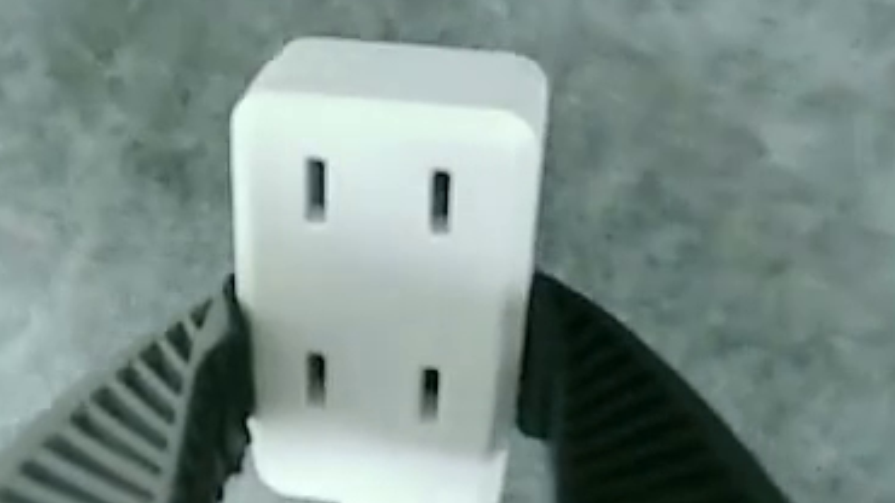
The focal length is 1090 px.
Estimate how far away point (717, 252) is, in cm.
13.3
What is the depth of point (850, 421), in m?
0.14
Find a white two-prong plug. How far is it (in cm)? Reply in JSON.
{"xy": [385, 160], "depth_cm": 10.9}
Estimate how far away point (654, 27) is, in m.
0.12
